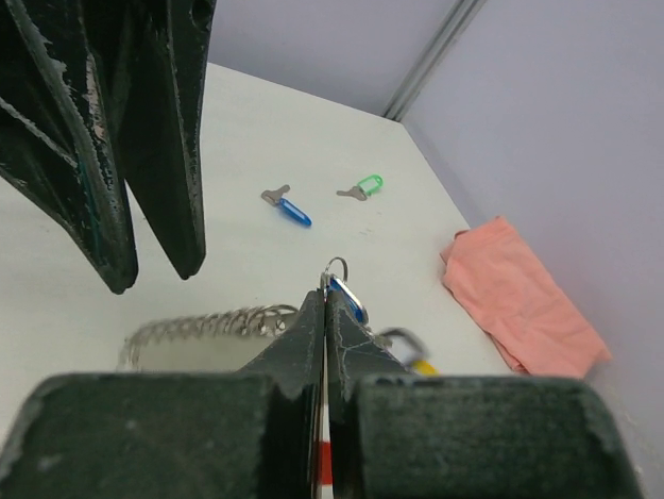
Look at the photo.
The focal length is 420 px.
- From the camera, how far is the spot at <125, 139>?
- 142mm or so.
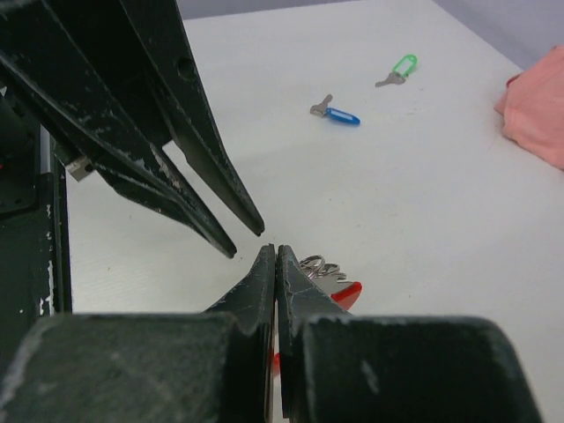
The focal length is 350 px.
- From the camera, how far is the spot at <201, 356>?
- 32mm or so.
